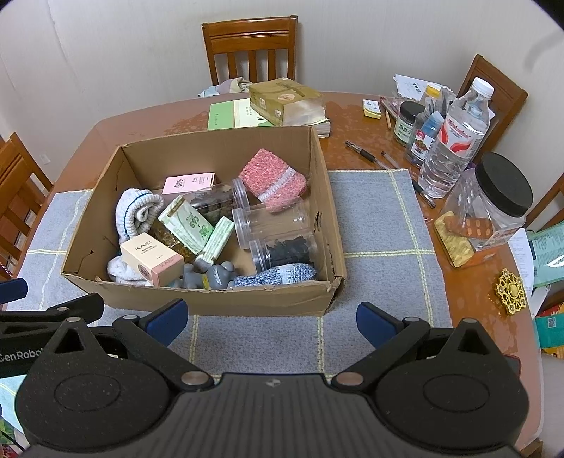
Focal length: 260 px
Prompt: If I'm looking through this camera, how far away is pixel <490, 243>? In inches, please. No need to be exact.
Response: 10 inches

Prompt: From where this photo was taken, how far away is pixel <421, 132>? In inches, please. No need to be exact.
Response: 15 inches

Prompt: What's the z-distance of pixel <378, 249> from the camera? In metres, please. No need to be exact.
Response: 0.34 metres

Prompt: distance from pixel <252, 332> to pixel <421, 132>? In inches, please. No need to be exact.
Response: 16 inches

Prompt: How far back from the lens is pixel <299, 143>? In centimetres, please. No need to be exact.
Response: 34 centimetres

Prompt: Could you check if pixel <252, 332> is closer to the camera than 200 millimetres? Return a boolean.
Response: False

